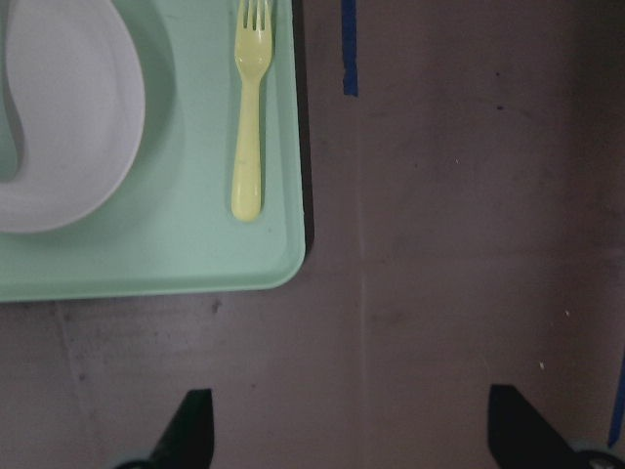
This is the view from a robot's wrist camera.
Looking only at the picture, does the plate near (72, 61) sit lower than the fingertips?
no
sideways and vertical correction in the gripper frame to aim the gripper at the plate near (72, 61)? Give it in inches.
7.1 inches left and 6.4 inches up
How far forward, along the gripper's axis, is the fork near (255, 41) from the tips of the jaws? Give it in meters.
0.164 meters
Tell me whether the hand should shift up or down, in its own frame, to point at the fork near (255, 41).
up
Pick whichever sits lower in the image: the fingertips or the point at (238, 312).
the fingertips
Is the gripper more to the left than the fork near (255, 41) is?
no
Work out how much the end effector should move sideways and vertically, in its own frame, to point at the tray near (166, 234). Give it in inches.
5.0 inches left and 1.5 inches up
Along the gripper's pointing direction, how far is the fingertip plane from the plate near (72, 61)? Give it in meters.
0.166 meters
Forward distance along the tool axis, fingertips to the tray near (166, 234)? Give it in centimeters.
19.3 centimeters
